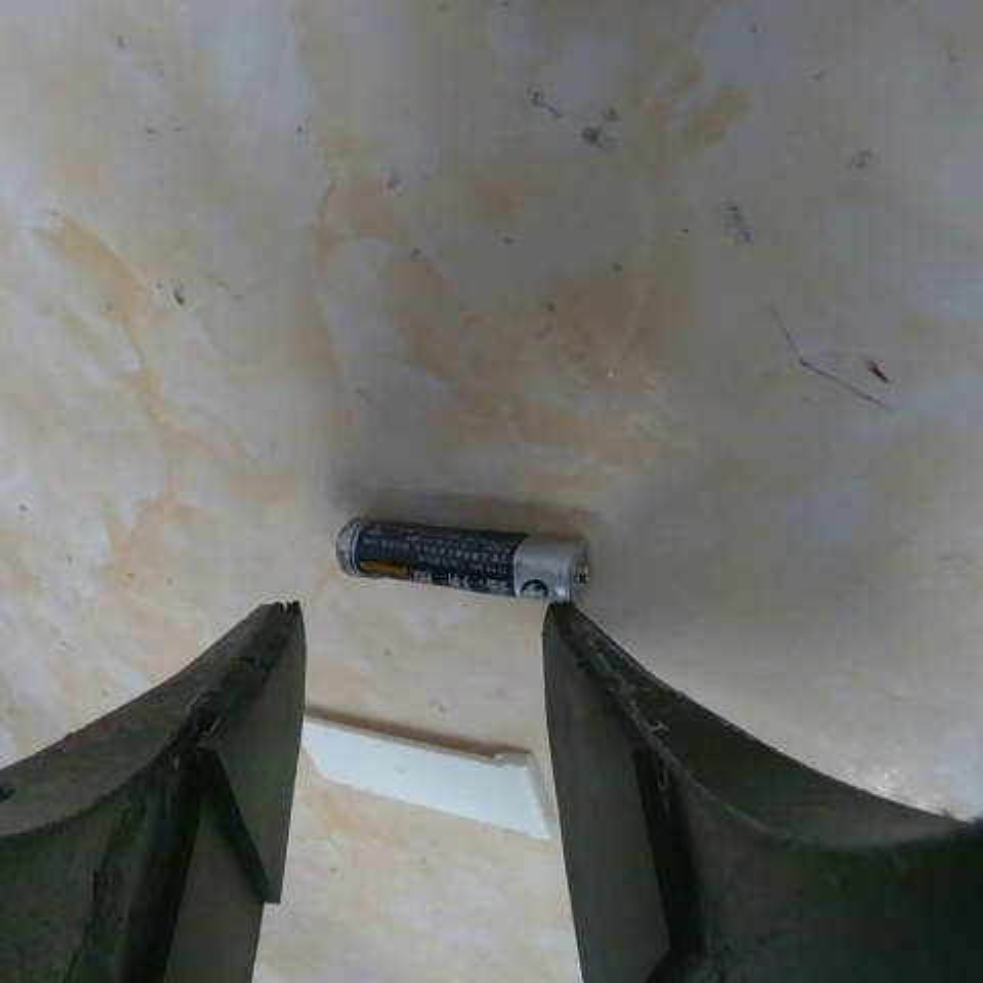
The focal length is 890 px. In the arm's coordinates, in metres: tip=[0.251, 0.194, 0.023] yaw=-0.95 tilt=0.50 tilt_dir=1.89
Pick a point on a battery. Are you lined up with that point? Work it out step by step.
Battery: pixel (510, 564)
Going straight down, the gripper lands at: (447, 580)
Offset right in the picture ≈ 0.014 m
Offset up in the picture ≈ 0.017 m
Picture right, in the arm's axes = (cos(yaw), sin(yaw)) = (cos(-0.95), sin(-0.95)) = (0.582, -0.813)
Picture up, in the arm's axes = (-sin(yaw), cos(yaw)) = (0.813, 0.582)
Move = offset right · picture right + offset up · picture up = 0.014 · (0.582, -0.813) + 0.017 · (0.813, 0.582) = (0.022, -0.001) m
Target = tip + move = (0.251, 0.194) + (0.022, -0.001) = (0.273, 0.193) m
Length of the move = √(0.022² + (-0.001)²) = 0.022 m
Lined up (within 0.02 m)? 0.022 ≥ 0.02, so no
